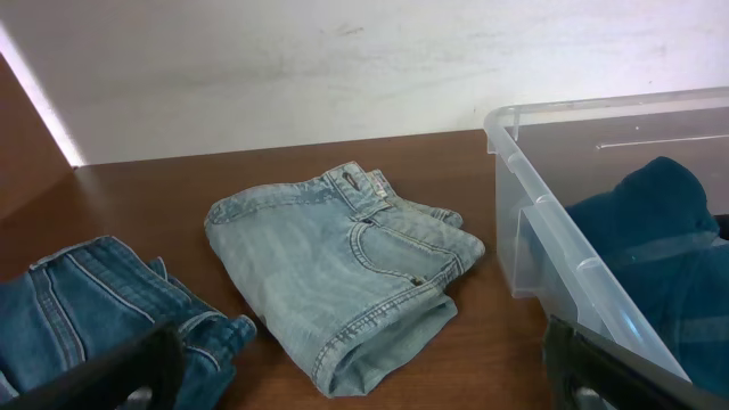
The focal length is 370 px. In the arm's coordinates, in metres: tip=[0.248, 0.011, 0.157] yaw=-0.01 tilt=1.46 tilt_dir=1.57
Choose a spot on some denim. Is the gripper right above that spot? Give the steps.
Denim: pixel (343, 255)
Where the gripper would land: below the image
Gap right in the image ≈ -0.034 m
Gap up in the image ≈ 0.196 m
Image right, in the arm's axes = (cos(yaw), sin(yaw)) = (cos(-0.01), sin(-0.01)) = (1.000, -0.010)
Image up, in the arm's axes = (-sin(yaw), cos(yaw)) = (0.010, 1.000)
Move = gap right × image right + gap up × image up = -0.034 × (1.000, -0.010) + 0.196 × (0.010, 1.000) = (-0.032, 0.196) m
Goal = tip + move = (0.248, 0.011) + (-0.032, 0.196) = (0.216, 0.207) m
Length of the move = √((-0.032)² + 0.196²) = 0.199 m
Lined up (within 0.02 m)? 0.199 ≥ 0.02, so no
